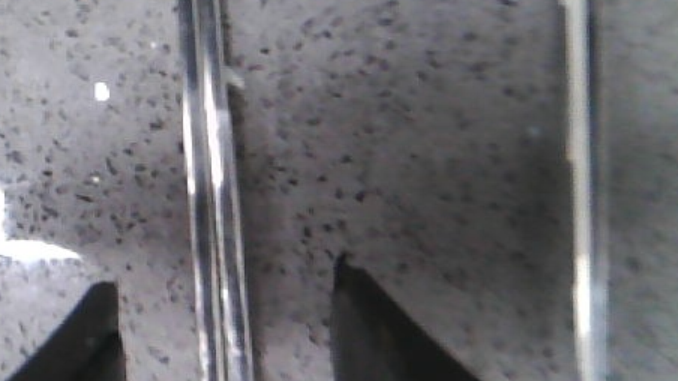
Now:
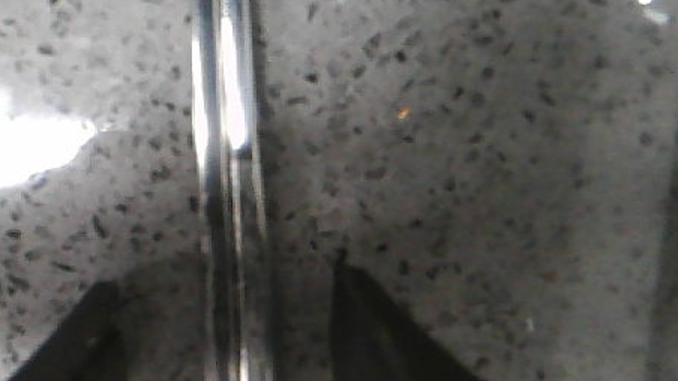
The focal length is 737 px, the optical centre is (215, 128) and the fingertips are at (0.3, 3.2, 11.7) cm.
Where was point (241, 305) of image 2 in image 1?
[219, 232]
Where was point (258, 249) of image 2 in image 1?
[230, 184]
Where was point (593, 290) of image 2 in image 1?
[481, 207]
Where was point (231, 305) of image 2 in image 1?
[212, 232]
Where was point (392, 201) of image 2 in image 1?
[327, 142]
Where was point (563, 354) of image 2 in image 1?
[463, 260]
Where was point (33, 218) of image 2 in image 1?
[62, 160]
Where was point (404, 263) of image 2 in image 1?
[338, 189]
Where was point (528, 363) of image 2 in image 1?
[437, 268]
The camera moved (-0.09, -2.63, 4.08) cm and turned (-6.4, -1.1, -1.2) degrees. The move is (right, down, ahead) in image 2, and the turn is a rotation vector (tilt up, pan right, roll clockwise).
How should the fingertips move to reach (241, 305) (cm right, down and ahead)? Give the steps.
Same point in image 1: (219, 232)
Lens distortion: small
Without the rotation = (219, 232) rotated by (6.4, 1.1, 1.2) degrees = (232, 149)
Shift in y = 149 - 305 = -156 px
Pixels from centre = 149 - 128 = 21 px
Depth = (focal length * move down - pixels from centre * move ahead) / shift = (737 * (-2.63) - 21 * 4.08) / (-156) = (-1938.31 - 85.68) / (-156) = -2023.99 / (-156) = 13.0 cm
Right of the camera = (x - centre x) * depth / focal length = (241 - 215) * 13.0 / 737 = 0.5 cm
Down from the camera = (y - centre y) * depth / focal length = (305 - 128) * 13.0 / 737 = 3.1 cm
From the fingertips = (right, down, depth) - fingertips = (0.5, 3.1, 13.0) - (0.3, 3.2, 11.7) = (0.2, -0.1, 1.3) cm
Would the fingertips close on that exact spot? maybe
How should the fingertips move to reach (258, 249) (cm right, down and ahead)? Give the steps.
Same point in image 1: (230, 184)
Lens distortion: small
Without the rotation = (230, 184) rotated by (6.4, 1.1, 1.2) degrees = (244, 102)
Shift in y = 102 - 249 = -147 px
Pixels from centre = 102 - 128 = -26 px
Depth = (focal length * move down - pixels from centre * move ahead) / shift = (737 * (-2.63) - (-26) * 4.08) / (-147) = (-1938.31 - (-106.08)) / (-147) = -1832.23 / (-147) = 12.5 cm
Right of the camera = (x - centre x) * depth / focal length = (258 - 215) * 12.5 / 737 = 0.7 cm
Down from the camera = (y - centre y) * depth / focal length = (249 - 128) * 12.5 / 737 = 2.1 cm
From the fingertips = (right, down, depth) - fingertips = (0.7, 2.1, 12.5) - (0.3, 3.2, 11.7) = (0.4, -1.1, 0.8) cm
Would the fingertips close on that exact spot? maybe
